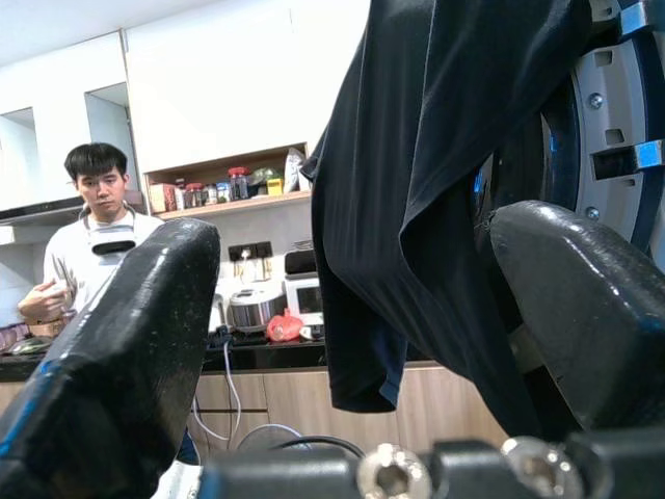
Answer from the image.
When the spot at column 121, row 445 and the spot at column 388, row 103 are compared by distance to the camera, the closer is the spot at column 121, row 445.
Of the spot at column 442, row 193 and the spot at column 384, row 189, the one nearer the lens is the spot at column 442, row 193.
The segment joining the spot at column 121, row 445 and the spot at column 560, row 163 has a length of 33.0 centimeters.
